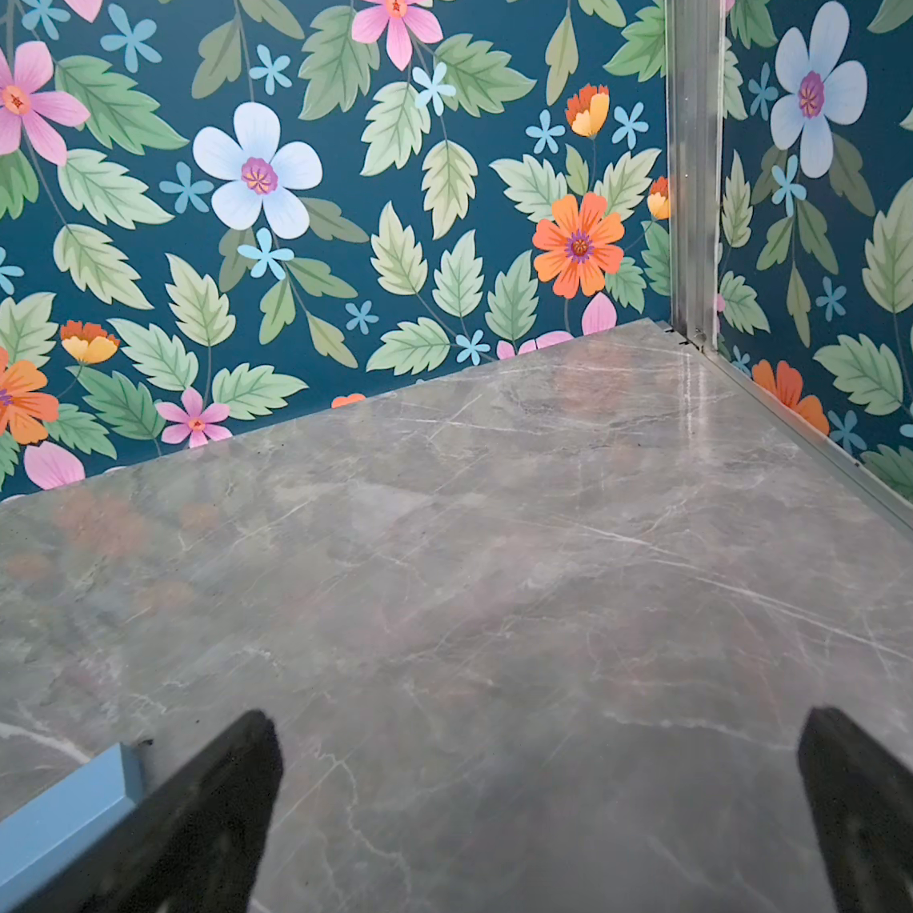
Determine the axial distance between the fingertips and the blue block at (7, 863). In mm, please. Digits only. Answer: 50
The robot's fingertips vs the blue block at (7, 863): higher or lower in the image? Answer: higher
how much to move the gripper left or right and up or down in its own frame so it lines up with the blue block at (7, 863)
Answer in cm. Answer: 19 left, then 13 down
